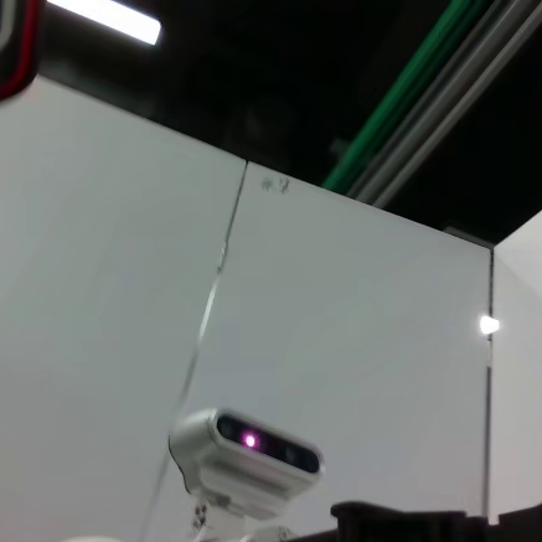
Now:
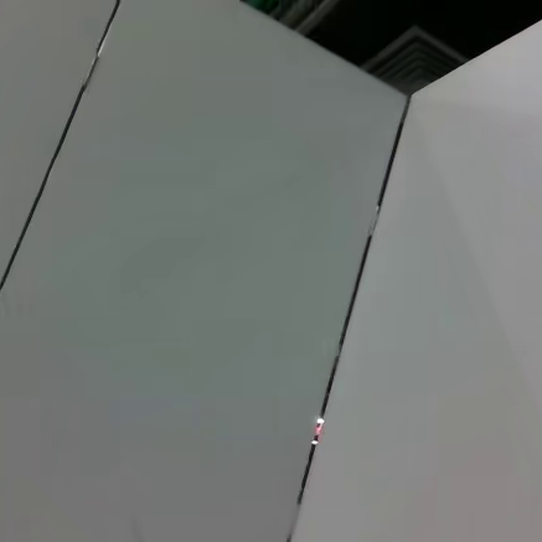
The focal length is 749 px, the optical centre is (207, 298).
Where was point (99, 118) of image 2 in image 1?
[235, 291]
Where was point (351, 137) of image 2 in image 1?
[449, 285]
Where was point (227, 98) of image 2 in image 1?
[337, 264]
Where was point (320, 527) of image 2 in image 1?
out of view
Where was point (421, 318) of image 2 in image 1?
out of view
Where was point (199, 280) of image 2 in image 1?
[343, 421]
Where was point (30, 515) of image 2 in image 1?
out of view
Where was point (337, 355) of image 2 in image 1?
[487, 482]
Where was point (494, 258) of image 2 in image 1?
out of view
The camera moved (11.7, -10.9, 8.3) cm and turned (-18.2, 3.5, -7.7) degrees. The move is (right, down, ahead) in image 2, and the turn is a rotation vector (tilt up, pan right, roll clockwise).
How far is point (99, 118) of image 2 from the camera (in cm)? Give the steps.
Match in image 1: (235, 291)
Lens distortion: small
With the camera's turn undone = (235, 291) rotated by (18.2, -3.5, 7.7) degrees = (207, 46)
Shift in x = 207 − 99 = 108 px
Pixels from centre = 207 − 207 = 0 px
Depth = (focal length × move right − pixels from centre × move ahead) / shift = (749 × 11.7 − 0 × 8.3) / 108 = (8763.3 − 0) / 108 = 8763.3 / 108 = 81.1 cm
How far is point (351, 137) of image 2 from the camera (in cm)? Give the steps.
Match in image 1: (449, 285)
Lens distortion: small
With the camera's turn undone = (449, 285) rotated by (18.2, -3.5, 7.7) degrees = (426, 72)
Shift in x = 426 − 351 = 75 px
Pixels from centre = 426 − 207 = 219 px
Depth = (focal length × move right − pixels from centre × move ahead) / shift = (749 × 11.7 − 219 × 8.3) / 75 = (8763.3 − 1817.7) / 75 = 6945.6 / 75 = 92.6 cm
